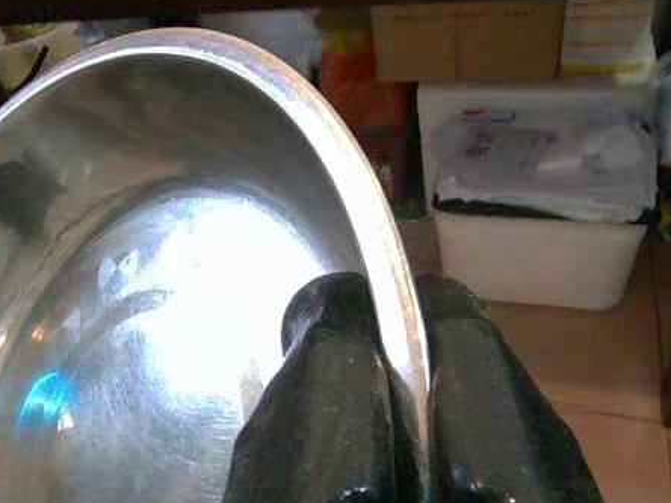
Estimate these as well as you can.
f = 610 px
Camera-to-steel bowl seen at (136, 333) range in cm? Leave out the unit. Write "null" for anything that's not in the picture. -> 15.1
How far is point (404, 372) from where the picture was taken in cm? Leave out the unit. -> 7.2
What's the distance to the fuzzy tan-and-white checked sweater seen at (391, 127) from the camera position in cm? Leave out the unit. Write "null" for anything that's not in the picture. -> null
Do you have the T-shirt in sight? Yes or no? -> no
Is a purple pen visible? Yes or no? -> no
